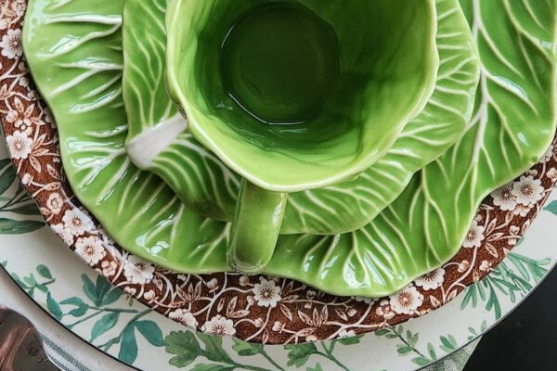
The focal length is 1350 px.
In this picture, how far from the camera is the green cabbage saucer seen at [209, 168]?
546 mm
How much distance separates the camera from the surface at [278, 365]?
583 mm
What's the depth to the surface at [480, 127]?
554 mm
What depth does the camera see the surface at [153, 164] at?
551 mm
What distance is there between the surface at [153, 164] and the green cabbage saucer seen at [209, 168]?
23 mm
